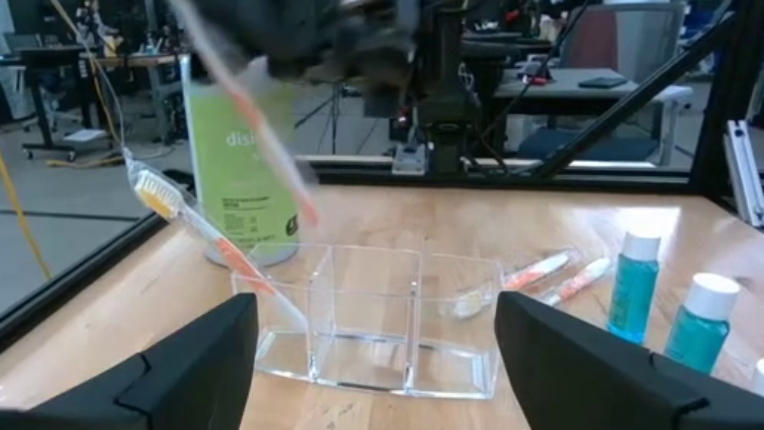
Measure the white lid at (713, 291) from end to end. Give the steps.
Actual size ≈ 2.6 cm
Endpoints: (704, 318), (719, 276)
Apparent size = √((719 - 704)² + (318 - 276)²) = 45 px
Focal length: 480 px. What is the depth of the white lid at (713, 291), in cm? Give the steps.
Distance = focal length · actual size / apparent size = 480 · 2.6 / 45 = 27.7 cm
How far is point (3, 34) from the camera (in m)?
3.607
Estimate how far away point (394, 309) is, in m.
0.441
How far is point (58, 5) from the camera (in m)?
3.556
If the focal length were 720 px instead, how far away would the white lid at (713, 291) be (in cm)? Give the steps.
Distance = focal length · actual size / apparent size = 720 · 2.6 / 45 = 41.6 cm
